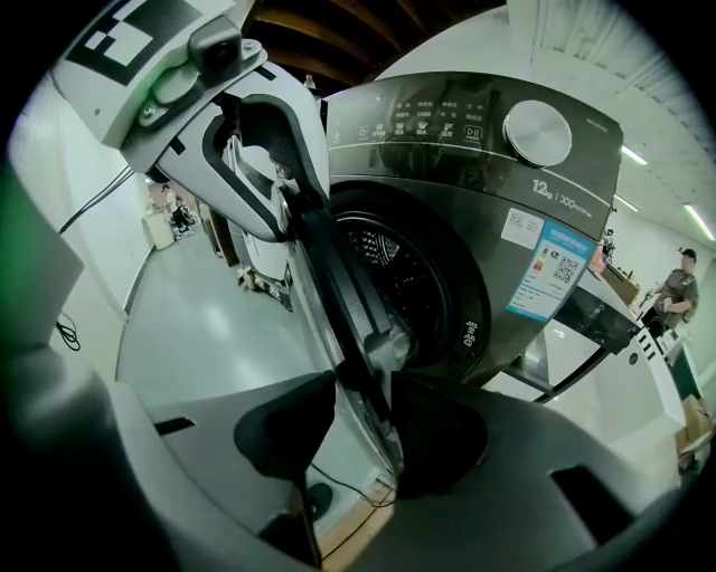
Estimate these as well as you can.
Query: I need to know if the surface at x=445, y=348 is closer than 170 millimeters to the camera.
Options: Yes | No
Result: No
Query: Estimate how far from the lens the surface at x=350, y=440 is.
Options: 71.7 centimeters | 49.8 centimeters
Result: 49.8 centimeters
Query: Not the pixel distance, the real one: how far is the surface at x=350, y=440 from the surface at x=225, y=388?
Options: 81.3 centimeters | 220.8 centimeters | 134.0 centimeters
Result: 81.3 centimeters
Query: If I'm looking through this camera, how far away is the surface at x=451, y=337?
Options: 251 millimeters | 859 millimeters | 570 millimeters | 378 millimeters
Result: 251 millimeters
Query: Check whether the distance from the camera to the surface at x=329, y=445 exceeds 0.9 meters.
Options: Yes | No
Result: No
